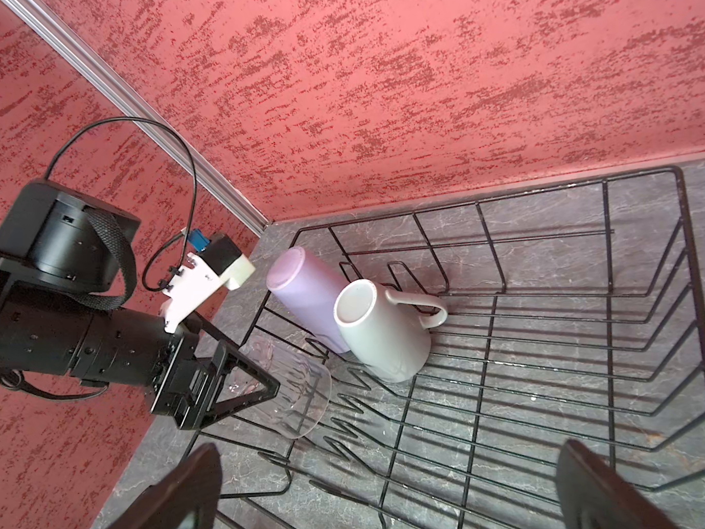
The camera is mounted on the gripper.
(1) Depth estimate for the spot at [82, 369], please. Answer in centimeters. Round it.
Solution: 28 cm
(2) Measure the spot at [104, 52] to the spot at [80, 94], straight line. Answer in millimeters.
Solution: 84 mm
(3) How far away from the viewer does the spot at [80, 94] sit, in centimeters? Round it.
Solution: 67 cm
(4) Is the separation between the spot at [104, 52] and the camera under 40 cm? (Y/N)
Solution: N
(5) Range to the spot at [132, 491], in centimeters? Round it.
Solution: 60 cm
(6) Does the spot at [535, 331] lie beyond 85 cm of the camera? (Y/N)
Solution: N
